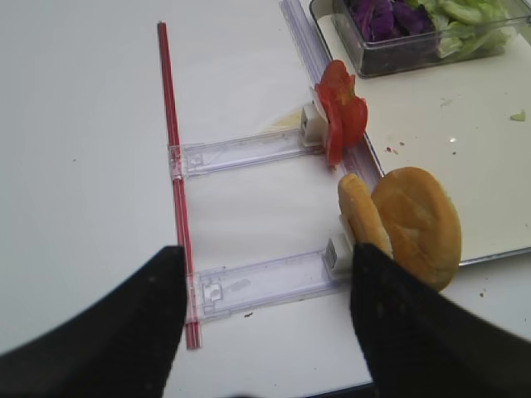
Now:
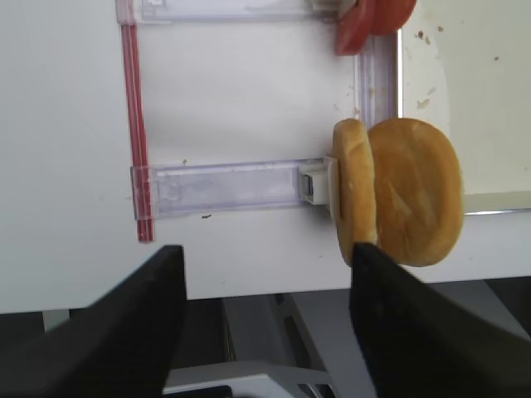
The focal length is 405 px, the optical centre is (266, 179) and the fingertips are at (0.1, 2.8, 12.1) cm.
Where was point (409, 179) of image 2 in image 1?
[405, 207]
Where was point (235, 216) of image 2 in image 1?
[274, 311]
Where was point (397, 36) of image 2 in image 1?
[364, 138]
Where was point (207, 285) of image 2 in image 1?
[260, 389]
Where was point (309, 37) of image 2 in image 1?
[307, 166]
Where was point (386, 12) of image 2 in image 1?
[350, 123]
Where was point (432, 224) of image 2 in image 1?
[433, 222]
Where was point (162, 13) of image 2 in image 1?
[200, 168]
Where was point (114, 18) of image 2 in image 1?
[168, 178]
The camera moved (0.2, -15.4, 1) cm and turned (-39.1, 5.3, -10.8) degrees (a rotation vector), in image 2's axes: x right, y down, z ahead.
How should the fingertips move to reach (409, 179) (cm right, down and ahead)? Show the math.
In image 1: (405, 207)
Lens distortion: small
Without the rotation = (405, 207) rotated by (39.1, -5.3, 10.8) degrees = (406, -70)
Shift in y = -70 − 179 = -249 px
Pixels from centre = -70 − 179 = -249 px
Depth = (focal length × move down − pixels from centre × move ahead) ÷ shift = (405 × (-15.4) − (-249) × 1) ÷ (-249) = (-6237 − (-249)) ÷ (-249) = -5988 ÷ (-249) = 24.0 cm
Right of the camera = (x − centre x) × depth ÷ focal length = (409 − 266) × 24.0 ÷ 405 = 8.5 cm
Down from the camera = (y − centre y) × depth ÷ focal length = (179 − 179) × 24.0 ÷ 405 = 0.0 cm
Offset = (right, down, depth) − fingertips = (8.5, 0.0, 24.0) − (0.1, 2.8, 12.1) = (8.4, -2.8, 11.9) cm
If I closed now, would that point be between the fingertips? no
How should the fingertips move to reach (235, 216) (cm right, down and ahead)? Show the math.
In image 1: (274, 311)
Lens distortion: small
Without the rotation = (274, 311) rotated by (39.1, -5.3, 10.8) degrees = (237, 20)
Shift in y = 20 − 216 = -196 px
Pixels from centre = 20 − 179 = -159 px
Depth = (focal length × move down − pixels from centre × move ahead) ÷ shift = (405 × (-15.4) − (-159) × 1) ÷ (-196) = (-6237 − (-159)) ÷ (-196) = -6078 ÷ (-196) = 31.0 cm
Right of the camera = (x − centre x) × depth ÷ focal length = (235 − 266) × 31.0 ÷ 405 = -2.4 cm
Down from the camera = (y − centre y) × depth ÷ focal length = (216 − 179) × 31.0 ÷ 405 = 2.8 cm
Offset = (right, down, depth) − fingertips = (-2.4, 2.8, 31.0) − (0.1, 2.8, 12.1) = (-2.5, 0.0, 18.9) cm
If I closed now, would that point be between the fingertips? no
